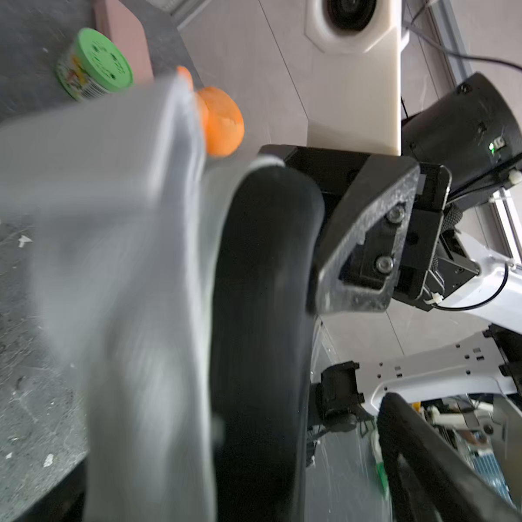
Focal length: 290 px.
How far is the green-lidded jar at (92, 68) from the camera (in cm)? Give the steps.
Real size ≈ 8.0 cm
Endpoints: (66, 89), (117, 48)
Apparent size = sqrt((117 - 66)^2 + (89 - 48)^2) = 65 px
Depth = focal length * real size / apparent size = 290 * 8.0 / 65 = 35.7 cm
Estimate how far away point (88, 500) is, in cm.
6.3
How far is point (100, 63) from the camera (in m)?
0.34
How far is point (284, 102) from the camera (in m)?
0.69
